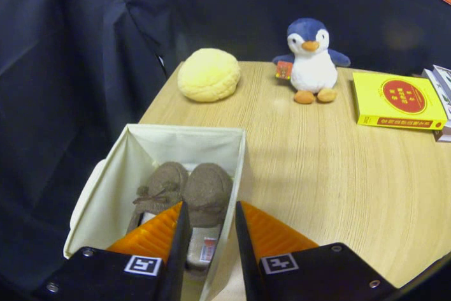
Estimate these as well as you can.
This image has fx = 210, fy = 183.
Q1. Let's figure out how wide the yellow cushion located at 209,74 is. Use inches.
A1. About 6.1 inches, judging by the image.

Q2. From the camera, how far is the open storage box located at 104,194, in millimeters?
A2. Around 250 millimeters.

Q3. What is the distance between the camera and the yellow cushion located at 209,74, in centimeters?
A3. Depth: 47.7 centimeters.

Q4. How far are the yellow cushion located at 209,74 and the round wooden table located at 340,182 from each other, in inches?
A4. About 15.2 inches apart.

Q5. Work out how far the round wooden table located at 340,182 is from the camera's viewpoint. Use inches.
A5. 12.8 inches or so.

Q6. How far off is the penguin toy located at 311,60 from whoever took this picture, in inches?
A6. It's roughly 16.7 inches from the lens.

